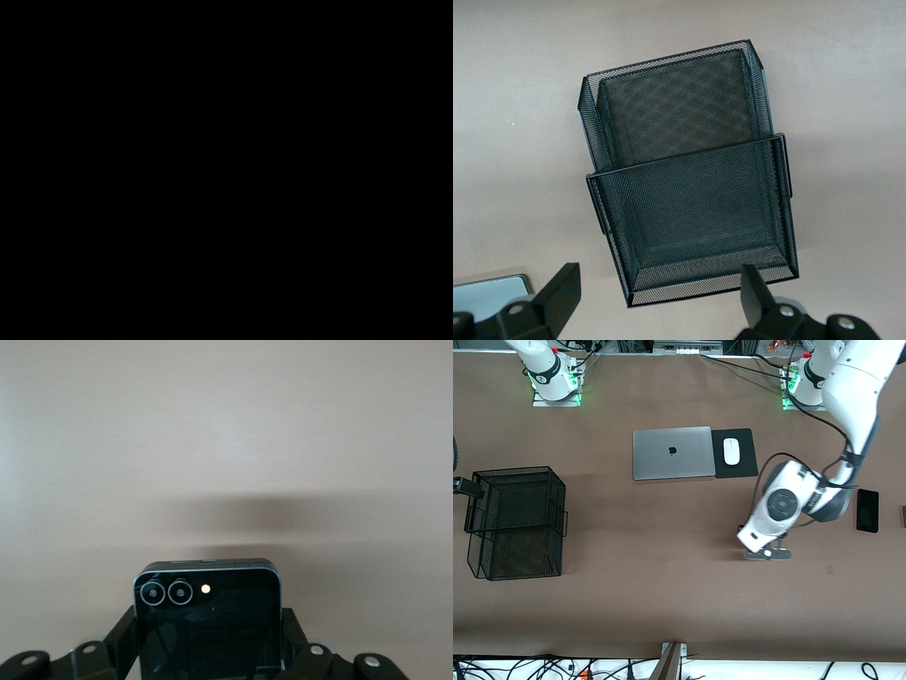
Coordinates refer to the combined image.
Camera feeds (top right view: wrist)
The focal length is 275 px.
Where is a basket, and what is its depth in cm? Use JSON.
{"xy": [690, 177], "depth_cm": 49.2}
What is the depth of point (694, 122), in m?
0.479
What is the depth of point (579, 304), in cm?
56.5
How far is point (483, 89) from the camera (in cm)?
47.5
